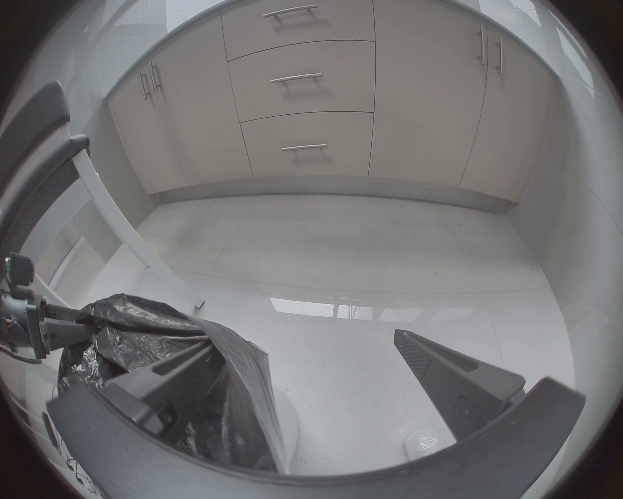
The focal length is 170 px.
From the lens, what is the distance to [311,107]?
42.5 cm

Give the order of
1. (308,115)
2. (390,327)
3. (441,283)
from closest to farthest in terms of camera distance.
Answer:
(390,327) < (441,283) < (308,115)

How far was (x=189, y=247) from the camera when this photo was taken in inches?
21.63

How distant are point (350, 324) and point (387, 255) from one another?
0.758ft

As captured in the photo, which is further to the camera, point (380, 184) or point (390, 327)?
point (380, 184)

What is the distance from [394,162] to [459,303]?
1.600 feet

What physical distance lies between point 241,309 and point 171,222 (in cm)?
68.6

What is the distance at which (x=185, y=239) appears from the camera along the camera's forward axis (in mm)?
585

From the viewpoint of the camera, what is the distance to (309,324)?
34.4cm

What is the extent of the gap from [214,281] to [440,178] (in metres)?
0.85

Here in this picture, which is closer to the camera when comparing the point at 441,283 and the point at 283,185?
the point at 441,283

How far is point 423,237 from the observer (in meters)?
0.50

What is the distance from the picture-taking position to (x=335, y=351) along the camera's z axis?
11.81 inches

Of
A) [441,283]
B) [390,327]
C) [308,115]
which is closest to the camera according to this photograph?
[390,327]

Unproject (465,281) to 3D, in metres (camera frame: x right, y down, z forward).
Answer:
(0.435, 0.091, 0.367)

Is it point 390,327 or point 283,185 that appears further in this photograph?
point 283,185

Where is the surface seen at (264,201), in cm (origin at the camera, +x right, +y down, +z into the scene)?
(-20.7, -21.3, 71.5)

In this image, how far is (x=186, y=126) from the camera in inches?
18.82

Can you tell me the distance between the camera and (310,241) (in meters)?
0.52

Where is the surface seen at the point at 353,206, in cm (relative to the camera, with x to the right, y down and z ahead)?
(16.5, -17.1, 63.9)

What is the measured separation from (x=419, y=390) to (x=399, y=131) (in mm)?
682

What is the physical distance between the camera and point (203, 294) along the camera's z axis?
40.8 cm

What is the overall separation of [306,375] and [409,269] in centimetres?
36.1
